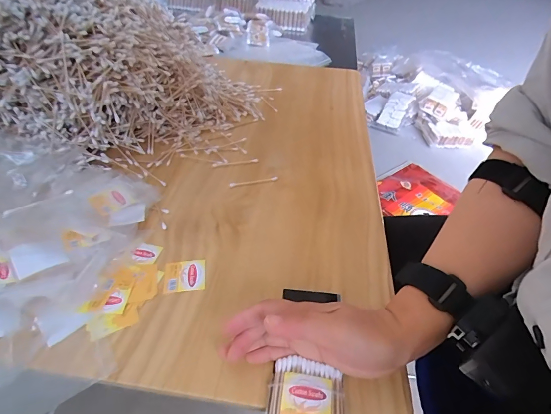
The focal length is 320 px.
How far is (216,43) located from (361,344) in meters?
1.08

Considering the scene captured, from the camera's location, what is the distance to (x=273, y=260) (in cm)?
36.5

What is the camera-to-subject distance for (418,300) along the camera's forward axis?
0.24 m

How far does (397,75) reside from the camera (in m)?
1.86

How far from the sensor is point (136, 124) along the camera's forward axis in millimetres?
531

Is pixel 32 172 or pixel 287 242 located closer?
pixel 287 242

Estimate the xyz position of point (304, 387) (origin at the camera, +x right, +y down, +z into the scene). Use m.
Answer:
(0.023, 0.143, 0.253)

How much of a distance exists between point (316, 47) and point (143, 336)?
1030 mm

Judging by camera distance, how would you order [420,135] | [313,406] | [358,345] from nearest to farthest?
[358,345]
[313,406]
[420,135]

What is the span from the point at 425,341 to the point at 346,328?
63 mm

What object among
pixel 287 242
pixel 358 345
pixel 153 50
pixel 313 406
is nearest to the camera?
pixel 358 345

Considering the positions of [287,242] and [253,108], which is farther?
[253,108]

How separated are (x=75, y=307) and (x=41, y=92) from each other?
299 mm

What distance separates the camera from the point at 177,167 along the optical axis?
498mm

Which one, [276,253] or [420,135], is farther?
[420,135]

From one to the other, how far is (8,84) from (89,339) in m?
0.36

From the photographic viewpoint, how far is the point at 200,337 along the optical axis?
0.983 ft

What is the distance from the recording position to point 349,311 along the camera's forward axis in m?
0.23

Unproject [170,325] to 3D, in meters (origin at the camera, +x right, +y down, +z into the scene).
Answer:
(-0.101, 0.114, 0.307)

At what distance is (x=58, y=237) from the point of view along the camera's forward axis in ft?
1.16

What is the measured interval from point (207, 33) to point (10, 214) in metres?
0.97

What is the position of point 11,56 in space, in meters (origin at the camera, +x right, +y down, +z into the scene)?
(-0.343, -0.195, 0.414)

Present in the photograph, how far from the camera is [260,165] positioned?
0.50 meters
